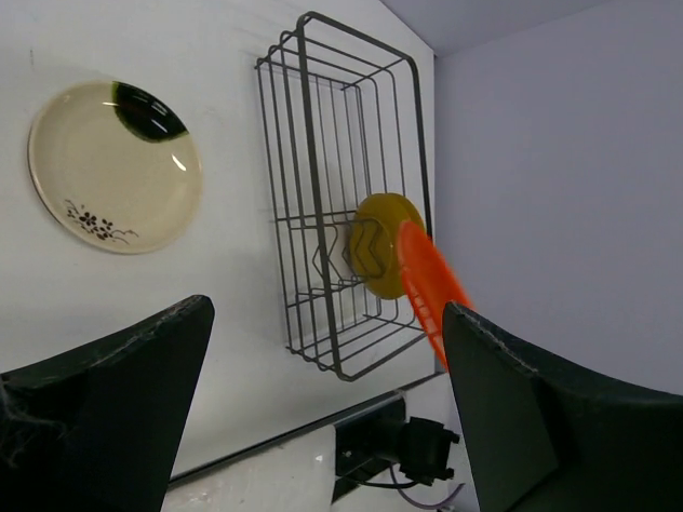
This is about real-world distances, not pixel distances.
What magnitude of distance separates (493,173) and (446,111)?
0.183 meters

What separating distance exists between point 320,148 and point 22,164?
37.3cm

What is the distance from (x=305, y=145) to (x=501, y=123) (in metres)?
0.488

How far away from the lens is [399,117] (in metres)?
0.806

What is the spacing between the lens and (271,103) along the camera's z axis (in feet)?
1.789

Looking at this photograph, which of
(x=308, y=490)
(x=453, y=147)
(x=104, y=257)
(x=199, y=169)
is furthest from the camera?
(x=453, y=147)

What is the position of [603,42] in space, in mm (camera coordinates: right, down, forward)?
(476, -388, 766)

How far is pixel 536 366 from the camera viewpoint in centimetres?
8.5

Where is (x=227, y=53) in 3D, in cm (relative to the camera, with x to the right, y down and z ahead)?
(-13.2, -23.5, 49.2)

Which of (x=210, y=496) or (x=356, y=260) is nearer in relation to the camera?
(x=210, y=496)

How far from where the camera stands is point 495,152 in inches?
34.63

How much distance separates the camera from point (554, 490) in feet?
0.235

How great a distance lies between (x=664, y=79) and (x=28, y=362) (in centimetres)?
95.6

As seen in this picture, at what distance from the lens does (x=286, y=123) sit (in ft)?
1.863

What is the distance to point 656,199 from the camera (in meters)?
0.710

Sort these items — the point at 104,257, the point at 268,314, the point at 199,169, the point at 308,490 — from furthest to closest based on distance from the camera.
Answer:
the point at 308,490, the point at 268,314, the point at 199,169, the point at 104,257

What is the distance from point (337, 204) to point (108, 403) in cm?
57.3

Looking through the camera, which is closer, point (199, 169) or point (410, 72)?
point (199, 169)

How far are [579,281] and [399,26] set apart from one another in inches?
23.28

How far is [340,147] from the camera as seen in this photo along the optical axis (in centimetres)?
65.9

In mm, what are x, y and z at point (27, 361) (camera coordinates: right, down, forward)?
(-248, 83, 330)

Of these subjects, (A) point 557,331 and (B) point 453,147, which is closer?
(A) point 557,331

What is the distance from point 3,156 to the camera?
1.059 ft
